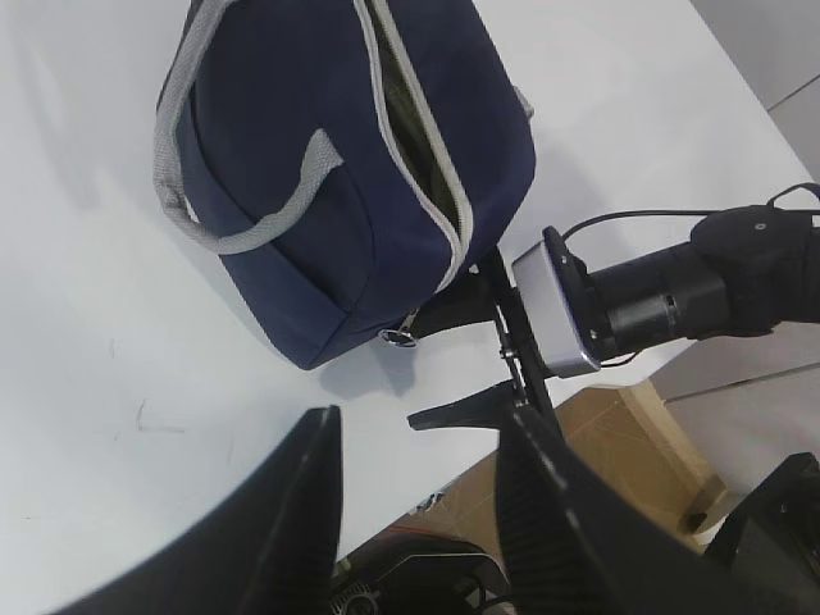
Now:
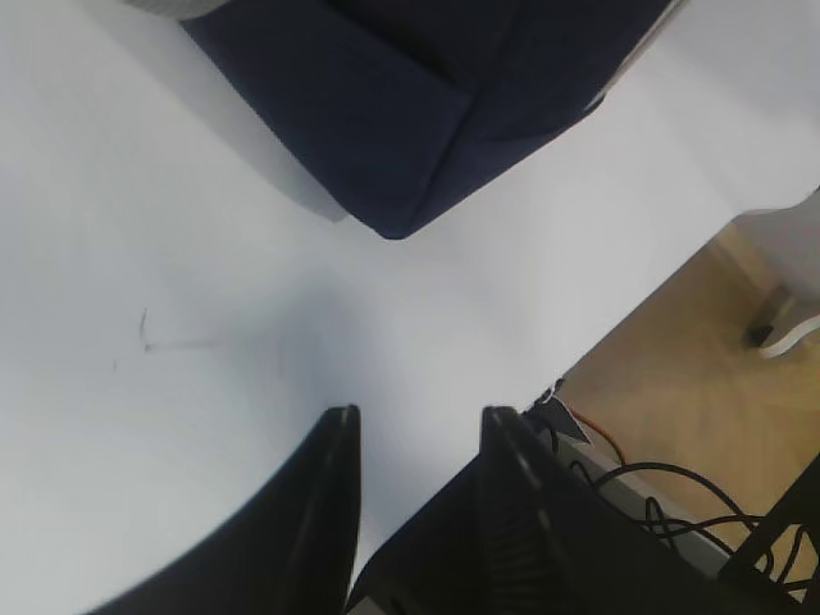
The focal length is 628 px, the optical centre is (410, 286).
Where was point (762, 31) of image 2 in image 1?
[611, 258]
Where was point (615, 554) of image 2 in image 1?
on the gripper
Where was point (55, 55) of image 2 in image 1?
[116, 231]
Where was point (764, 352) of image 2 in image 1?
[698, 539]
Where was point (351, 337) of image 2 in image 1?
[281, 439]
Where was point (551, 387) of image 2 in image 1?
[428, 498]
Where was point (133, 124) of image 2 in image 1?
[157, 278]
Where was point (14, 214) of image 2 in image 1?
[67, 328]
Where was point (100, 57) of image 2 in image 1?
[144, 234]
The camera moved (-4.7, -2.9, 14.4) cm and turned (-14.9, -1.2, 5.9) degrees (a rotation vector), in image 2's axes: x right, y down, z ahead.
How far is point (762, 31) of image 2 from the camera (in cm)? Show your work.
Same point in image 1: (611, 258)
Lens distortion: small
With the camera's turn undone = (611, 258) rotated by (14.9, 1.2, -5.9) degrees = (624, 65)
Parallax in x = 624 - 762 = -138 px
Pixels from centre = 624 - 410 = 214 px
Depth = (focal length * move right - pixels from centre * move ahead) / parallax = (628 * (-4.7) - 214 * 14.4) / (-138) = (-2951.6 - 3081.6) / (-138) = -6033.2 / (-138) = 43.7 cm
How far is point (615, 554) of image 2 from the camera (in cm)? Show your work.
Same point in image 1: it moves with the camera, so can't triangulate
Estimated depth ~ 7.2 cm
